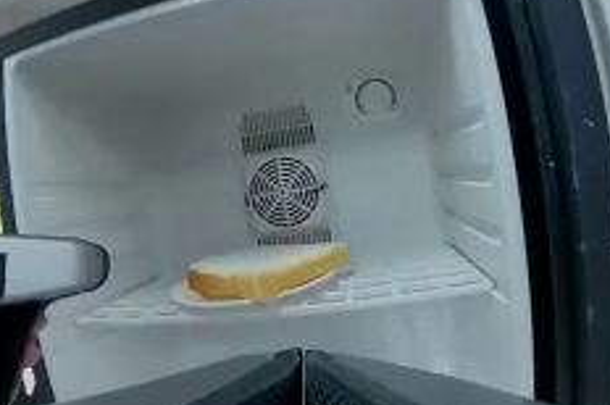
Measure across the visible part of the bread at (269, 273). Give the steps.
True size ≈ 13.5 cm
Edges: (187, 280), (342, 267)
Size in the image = √((342 − 187)² + (280 − 267)²) = 156 px
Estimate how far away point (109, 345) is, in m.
0.35
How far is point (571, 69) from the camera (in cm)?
17.4
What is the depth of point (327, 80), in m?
0.46
